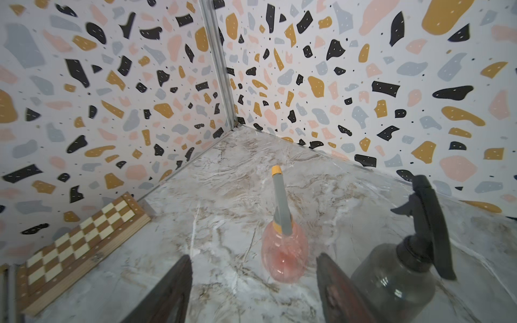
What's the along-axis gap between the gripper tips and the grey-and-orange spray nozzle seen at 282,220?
118mm or so.
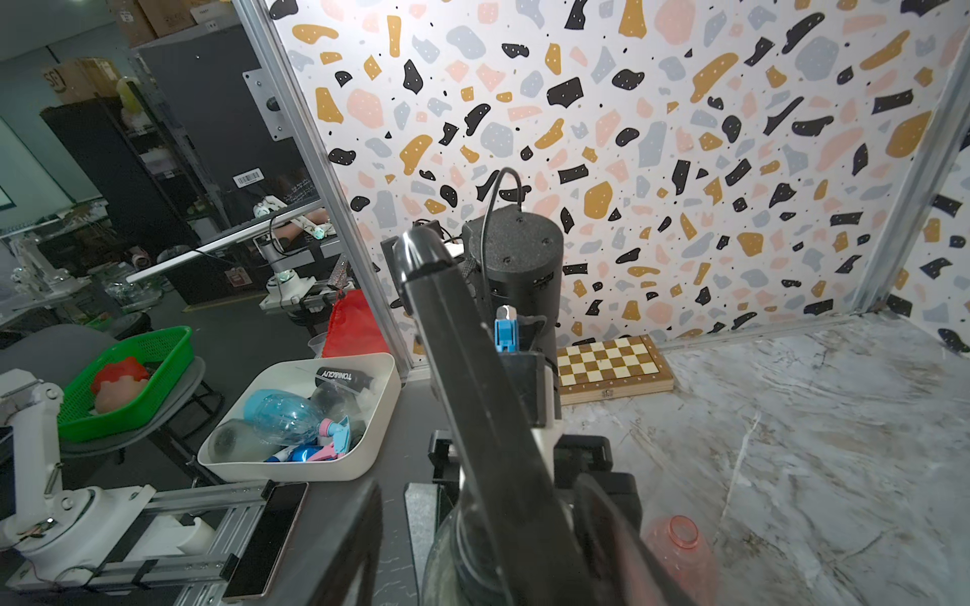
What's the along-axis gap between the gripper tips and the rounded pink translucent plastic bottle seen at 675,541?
150mm or so.
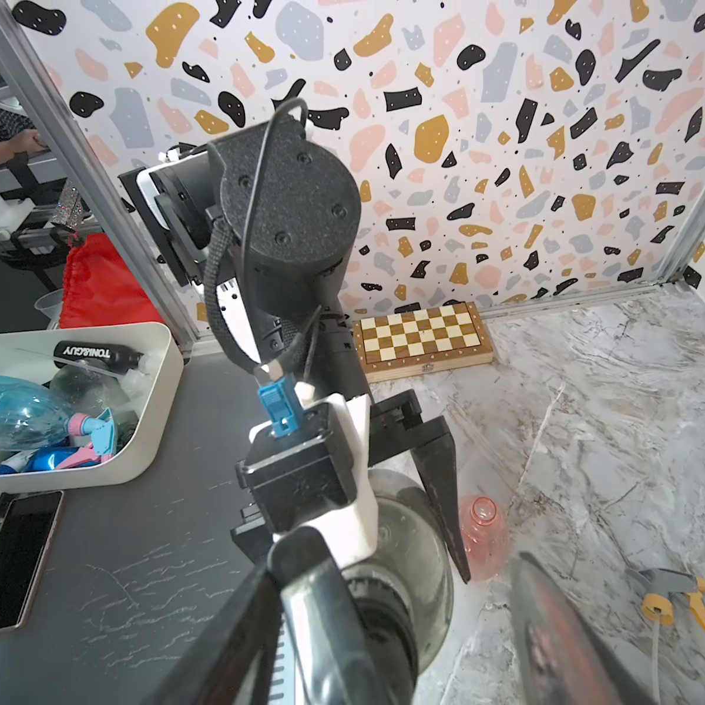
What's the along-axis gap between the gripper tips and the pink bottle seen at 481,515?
246mm or so.
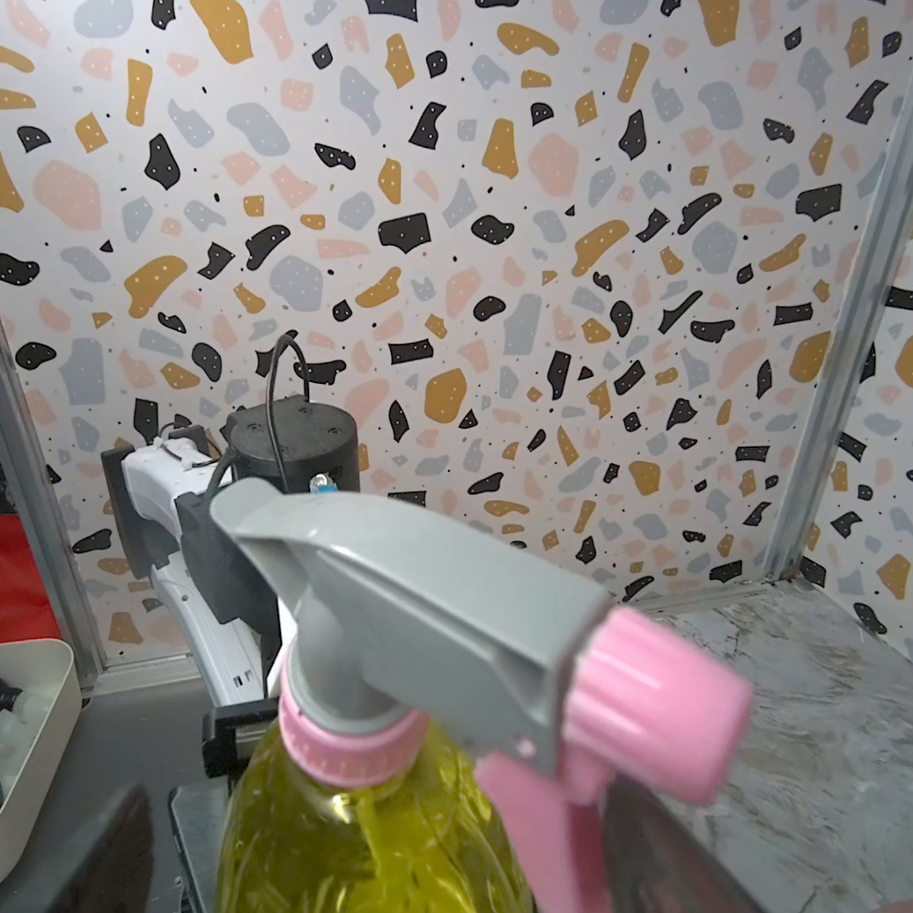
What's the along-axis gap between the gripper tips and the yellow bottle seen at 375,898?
11mm or so.
